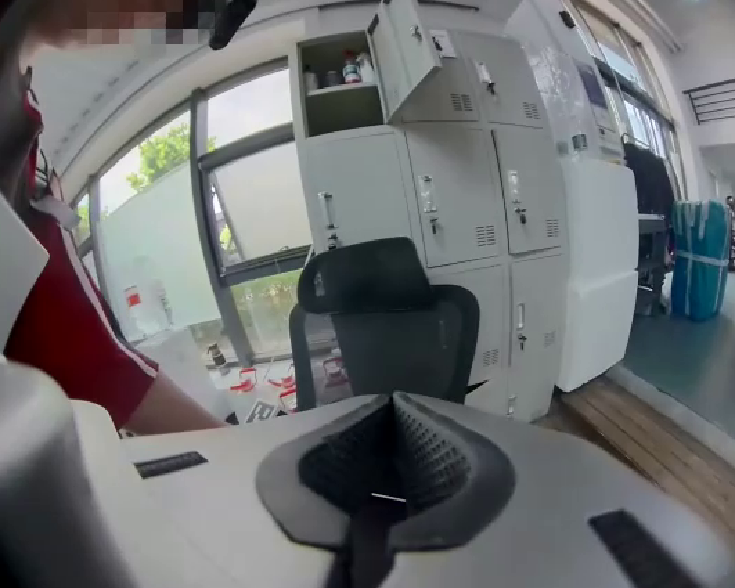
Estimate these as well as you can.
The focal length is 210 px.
In the depth comparison of the lockers seen at (453, 210) and the surface at (215, 213), the closer one is the lockers seen at (453, 210).
From the lens, the surface at (415, 213) is about 590 millimetres away.
Relative to the camera, the surface at (582, 292) sits at a depth of 593 millimetres.
As for the surface at (220, 388) and the surface at (428, 217), the farther away is the surface at (220, 388).
The distance from the lockers seen at (453, 210) to the surface at (429, 224) is 88 millimetres.
In terms of distance to the camera, between the surface at (475, 341) and the surface at (429, 224) the larger belongs to the surface at (429, 224).
The 3D distance between the surface at (428, 217) and the surface at (582, 292) comes to 699 millimetres.
